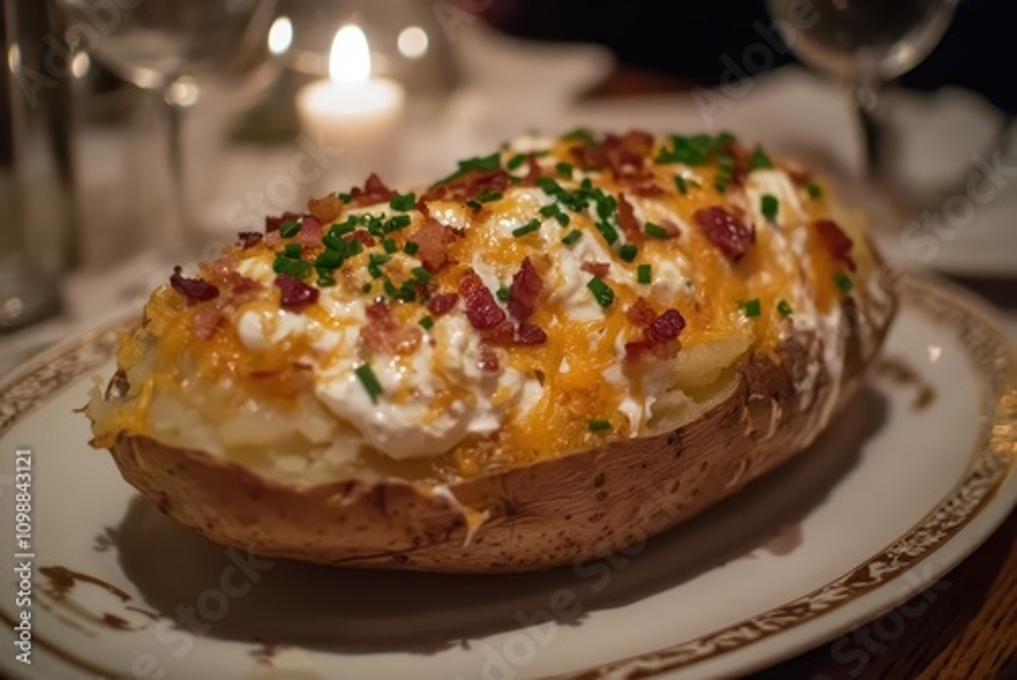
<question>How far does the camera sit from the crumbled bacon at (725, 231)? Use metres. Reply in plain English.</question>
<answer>Looks like 0.333 metres.</answer>
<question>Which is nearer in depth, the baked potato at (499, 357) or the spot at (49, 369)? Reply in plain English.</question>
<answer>The baked potato at (499, 357) is nearer.</answer>
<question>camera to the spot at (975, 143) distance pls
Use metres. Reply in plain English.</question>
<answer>Depth: 0.488 metres.</answer>
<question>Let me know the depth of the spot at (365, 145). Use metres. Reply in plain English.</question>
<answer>Somewhere near 0.496 metres.</answer>
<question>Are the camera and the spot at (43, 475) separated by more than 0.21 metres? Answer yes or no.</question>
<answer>Yes</answer>
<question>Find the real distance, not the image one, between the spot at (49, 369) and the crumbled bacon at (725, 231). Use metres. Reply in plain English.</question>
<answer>Straight line: 0.131 metres.</answer>
